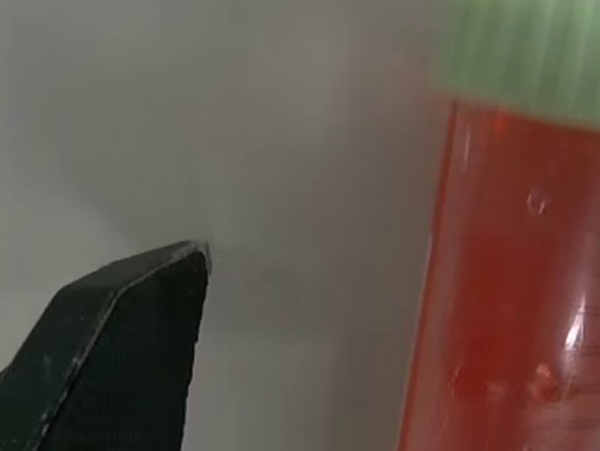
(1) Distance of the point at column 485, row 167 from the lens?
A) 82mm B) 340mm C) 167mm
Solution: A
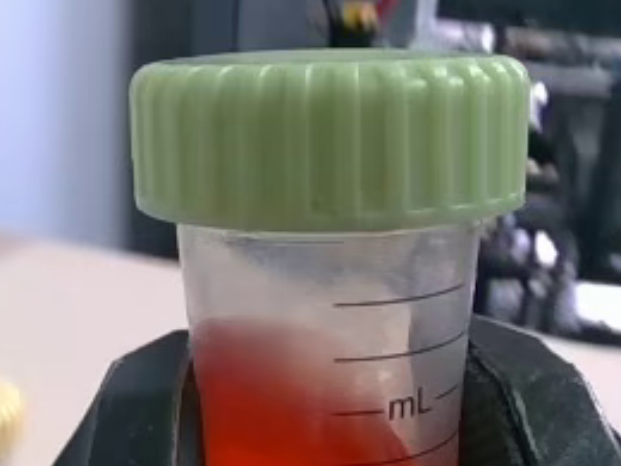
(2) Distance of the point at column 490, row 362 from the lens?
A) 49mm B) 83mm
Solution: B
